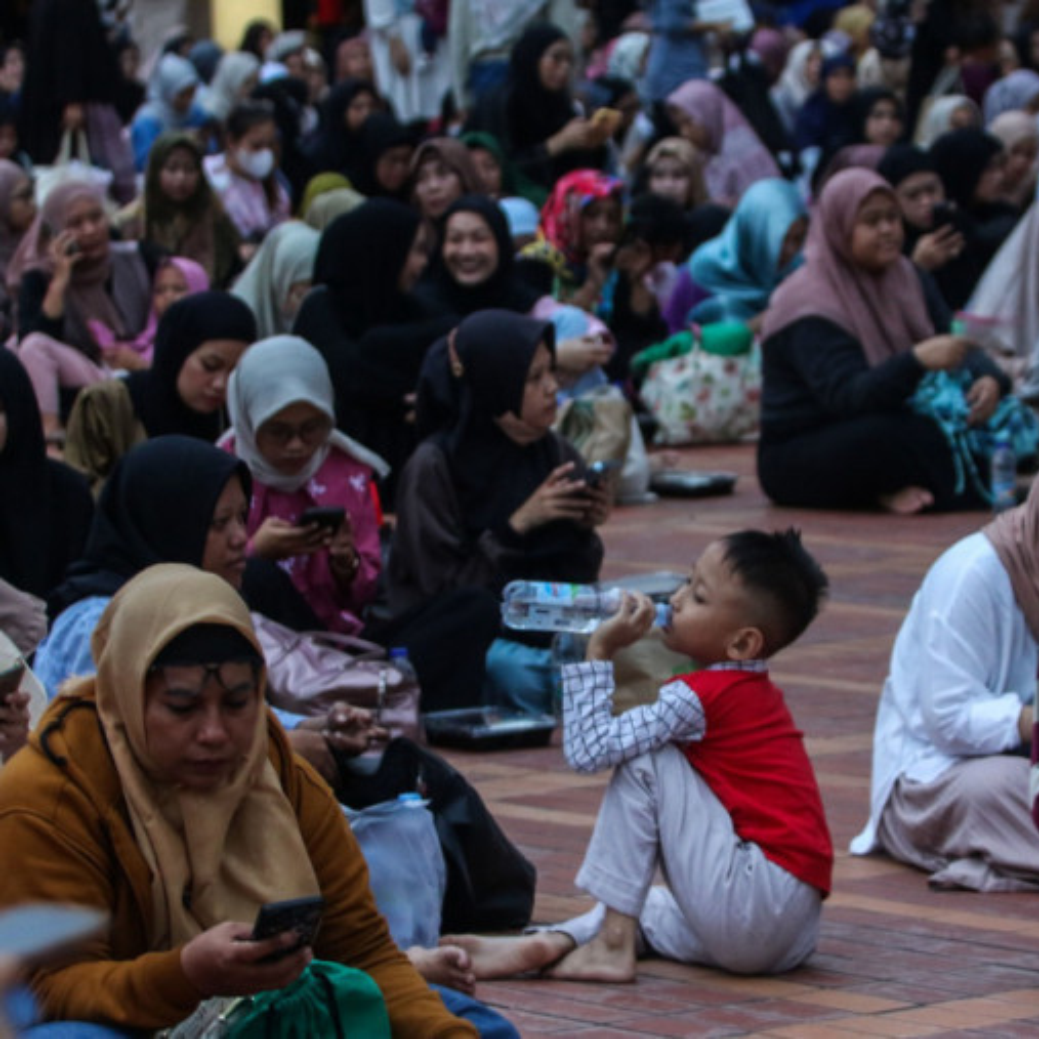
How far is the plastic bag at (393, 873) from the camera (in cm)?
948.4
